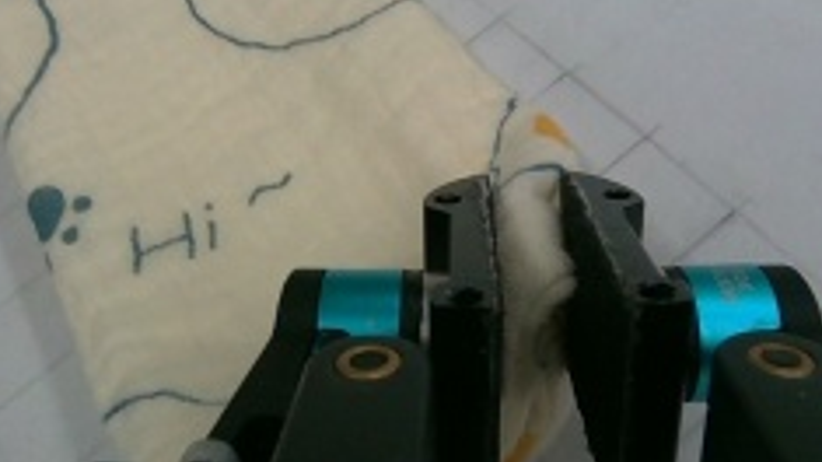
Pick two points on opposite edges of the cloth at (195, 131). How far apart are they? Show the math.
Physical span ≈ 7.4 cm
Endpoints: (29, 201), (442, 28)
Span in pixels = sqrt((442 - 29)^2 + (201 - 28)^2) = 448 px
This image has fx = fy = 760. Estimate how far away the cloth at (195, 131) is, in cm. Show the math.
Depth = focal length * physical span / span in pixels = 760 * 7.4 / 448 = 12.6 cm
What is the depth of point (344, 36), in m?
0.122
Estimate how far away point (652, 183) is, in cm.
12.3
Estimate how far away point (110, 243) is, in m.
0.117
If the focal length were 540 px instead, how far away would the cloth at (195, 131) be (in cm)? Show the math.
Depth = focal length * physical span / span in pixels = 540 * 7.4 / 448 = 8.9 cm
